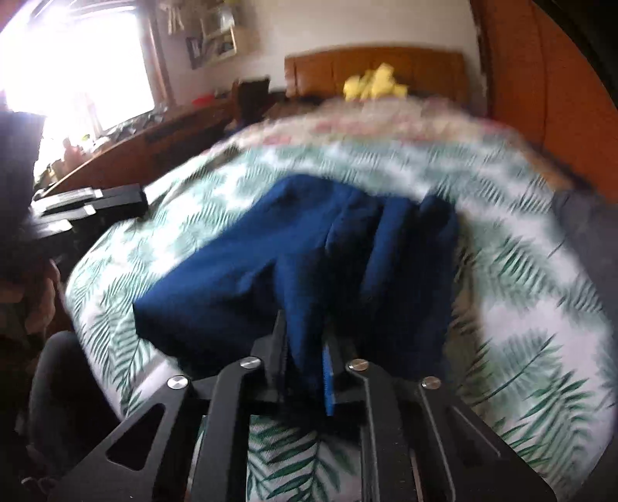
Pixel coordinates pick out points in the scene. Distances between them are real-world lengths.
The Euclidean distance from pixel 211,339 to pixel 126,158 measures 140.9 cm.
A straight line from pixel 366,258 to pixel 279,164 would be 47.7 cm long.
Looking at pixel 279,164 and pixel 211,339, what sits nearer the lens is pixel 211,339.
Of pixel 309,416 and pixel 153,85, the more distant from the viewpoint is pixel 153,85.
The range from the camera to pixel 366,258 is 19.6 cm.
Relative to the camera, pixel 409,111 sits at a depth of 106.3 cm.
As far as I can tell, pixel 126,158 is 99.8 cm from the camera.
